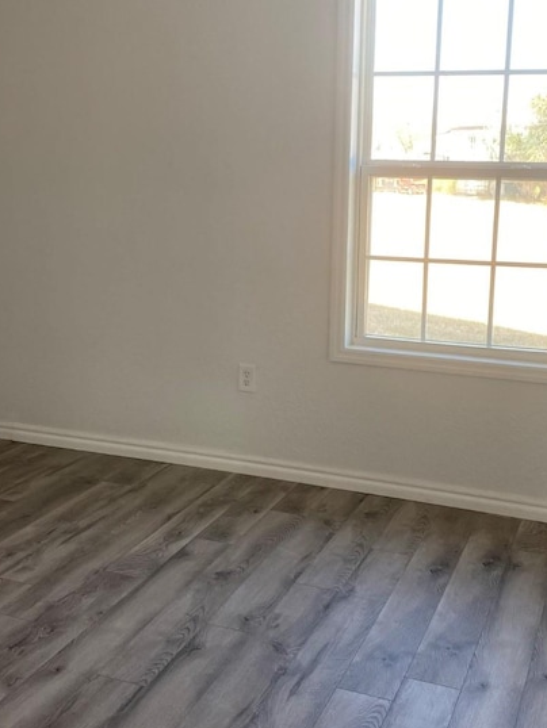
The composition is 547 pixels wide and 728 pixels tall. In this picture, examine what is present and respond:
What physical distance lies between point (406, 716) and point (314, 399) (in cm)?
166

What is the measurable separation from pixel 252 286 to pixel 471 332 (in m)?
0.98

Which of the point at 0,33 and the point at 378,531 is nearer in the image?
the point at 378,531

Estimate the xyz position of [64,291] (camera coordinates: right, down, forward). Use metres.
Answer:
(-1.03, -0.36, 4.05)

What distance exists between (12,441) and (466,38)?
2.92 metres

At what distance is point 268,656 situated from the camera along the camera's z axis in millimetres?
2411

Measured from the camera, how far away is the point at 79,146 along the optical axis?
383 cm

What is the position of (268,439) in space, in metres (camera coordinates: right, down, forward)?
(-0.02, 0.34, 3.74)

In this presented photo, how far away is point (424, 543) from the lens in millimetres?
3124

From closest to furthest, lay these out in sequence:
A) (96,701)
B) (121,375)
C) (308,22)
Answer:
(96,701) < (308,22) < (121,375)

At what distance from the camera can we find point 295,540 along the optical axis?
314 centimetres

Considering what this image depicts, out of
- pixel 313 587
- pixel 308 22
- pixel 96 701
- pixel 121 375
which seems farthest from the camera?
pixel 121 375

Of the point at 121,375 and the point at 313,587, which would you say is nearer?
the point at 313,587

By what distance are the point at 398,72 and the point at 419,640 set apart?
7.20 feet

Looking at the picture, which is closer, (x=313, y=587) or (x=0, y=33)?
(x=313, y=587)

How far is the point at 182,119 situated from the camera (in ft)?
11.8

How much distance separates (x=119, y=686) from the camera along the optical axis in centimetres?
227

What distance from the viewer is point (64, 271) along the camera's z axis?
4018 millimetres

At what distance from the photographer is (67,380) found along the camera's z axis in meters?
4.14

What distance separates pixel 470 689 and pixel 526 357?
144 centimetres

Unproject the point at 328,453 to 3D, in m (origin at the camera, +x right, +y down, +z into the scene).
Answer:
(0.25, 0.40, 3.65)

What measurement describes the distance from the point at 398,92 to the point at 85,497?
7.07ft

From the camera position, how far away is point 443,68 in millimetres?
3228
